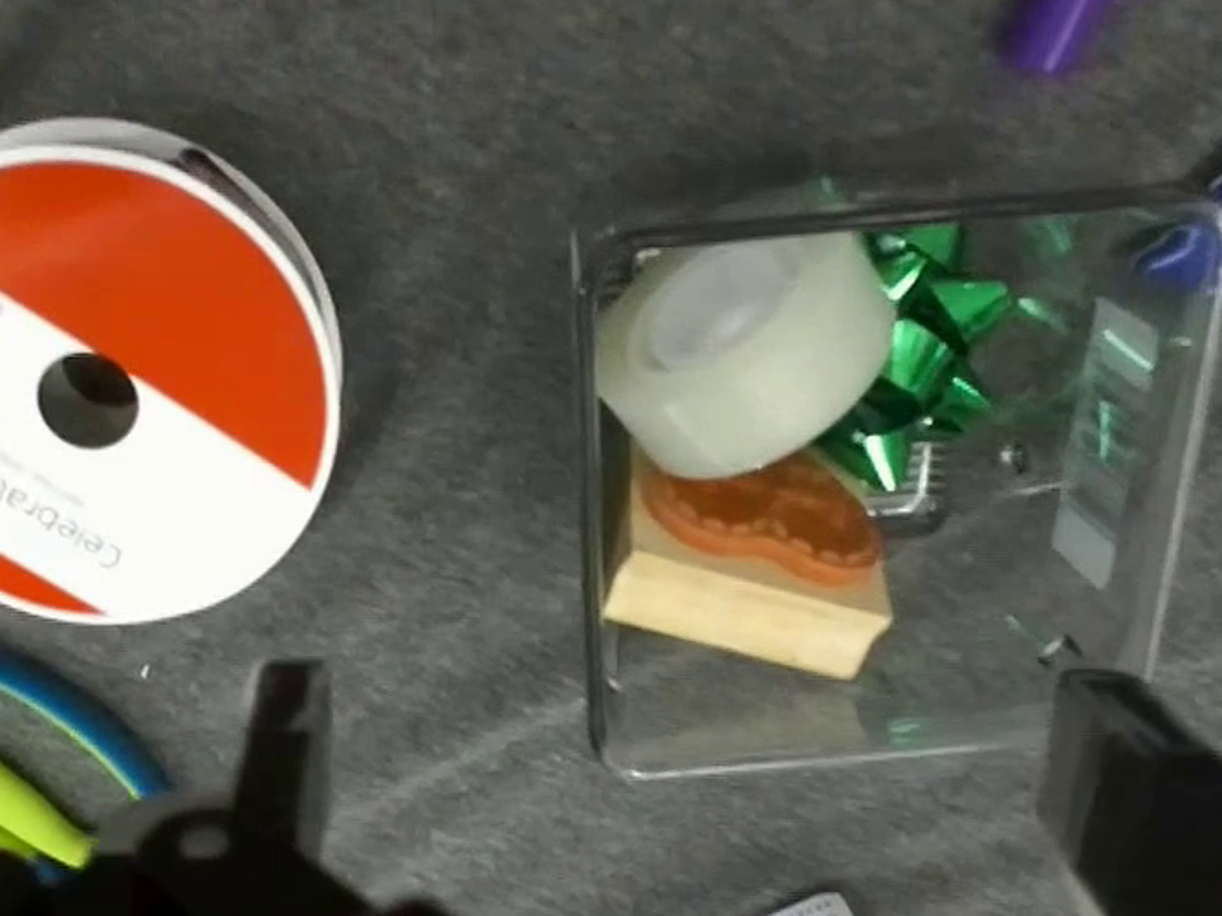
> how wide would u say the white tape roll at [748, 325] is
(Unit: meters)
0.050
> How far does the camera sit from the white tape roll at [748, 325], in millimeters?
229
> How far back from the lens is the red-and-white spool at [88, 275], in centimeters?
25.6
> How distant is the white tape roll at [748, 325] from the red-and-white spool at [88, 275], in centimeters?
12.4
